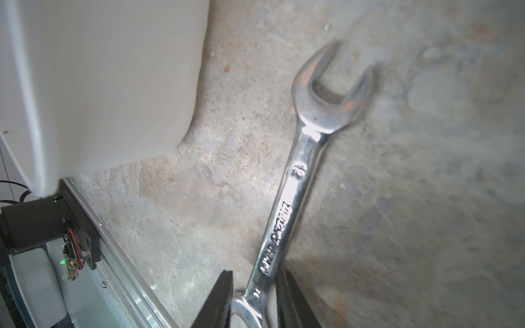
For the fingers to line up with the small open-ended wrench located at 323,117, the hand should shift 0.024 meters to the right.
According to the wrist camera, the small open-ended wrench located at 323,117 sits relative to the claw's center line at 0.073 meters up.
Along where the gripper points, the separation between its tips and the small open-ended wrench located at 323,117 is 0.006 meters.
